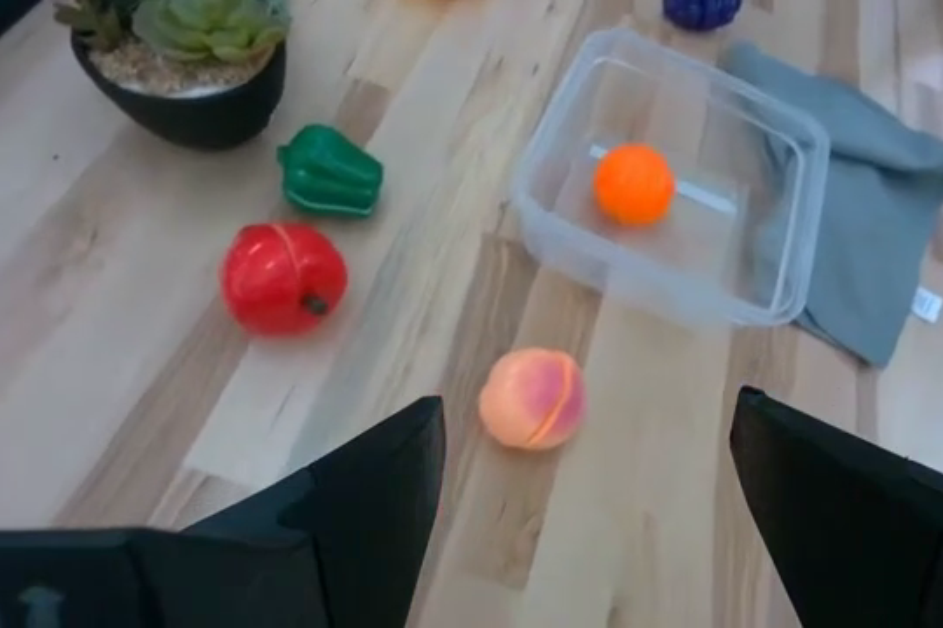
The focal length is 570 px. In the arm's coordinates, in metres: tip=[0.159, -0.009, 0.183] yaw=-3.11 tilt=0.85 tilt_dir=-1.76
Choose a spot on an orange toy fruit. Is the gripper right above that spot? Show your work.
Orange toy fruit: pixel (533, 393)
Spot straight below the gripper: (458, 533)
Gap right in the image ≈ 0.028 m
Gap up in the image ≈ 0.061 m
Image right, in the arm's axes = (cos(yaw), sin(yaw)) = (cos(-3.11), sin(-3.11)) = (-1.000, -0.032)
Image up, in the arm's axes = (-sin(yaw), cos(yaw)) = (0.032, -1.000)
Move = gap right × image right + gap up × image up = 0.028 × (-1.000, -0.032) + 0.061 × (0.032, -1.000) = (-0.026, -0.062) m
Target = tip + move = (0.159, -0.009) + (-0.026, -0.062) = (0.133, -0.071) m
Distance to move = √((-0.026)² + (-0.062)²) = 0.067 m
Lined up (within 0.02 m)? 0.067 ≥ 0.02, so no
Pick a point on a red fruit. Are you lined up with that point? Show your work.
Red fruit: pixel (285, 276)
Spot straight below the gripper: (458, 533)
Gap right in the image ≈ -0.095 m
Gap up in the image ≈ 0.107 m
Image right, in the arm's axes = (cos(yaw), sin(yaw)) = (cos(-3.11), sin(-3.11)) = (-1.000, -0.032)
Image up, in the arm's axes = (-sin(yaw), cos(yaw)) = (0.032, -1.000)
Move = gap right × image right + gap up × image up = -0.095 × (-1.000, -0.032) + 0.107 × (0.032, -1.000) = (0.098, -0.104) m
Target = tip + move = (0.159, -0.009) + (0.098, -0.104) = (0.257, -0.113) m
Distance to move = √(0.098² + (-0.104)²) = 0.143 m
Lined up (within 0.02 m)? 0.143 ≥ 0.02, so no
